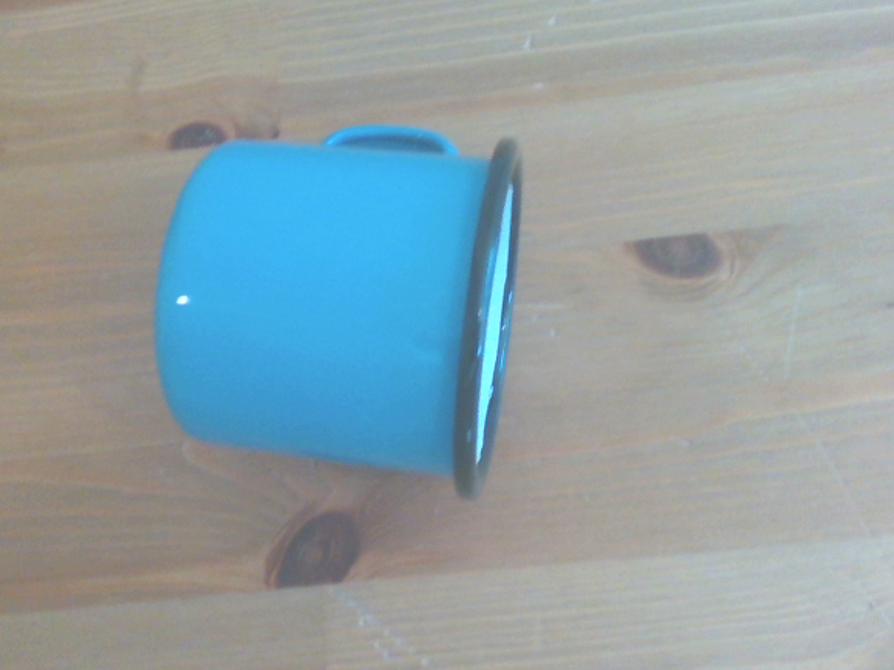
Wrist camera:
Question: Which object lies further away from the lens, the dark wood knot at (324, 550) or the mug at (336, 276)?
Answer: the dark wood knot

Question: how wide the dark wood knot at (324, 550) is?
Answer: 23 millimeters

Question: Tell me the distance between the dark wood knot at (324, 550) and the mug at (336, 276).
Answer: 108 millimeters

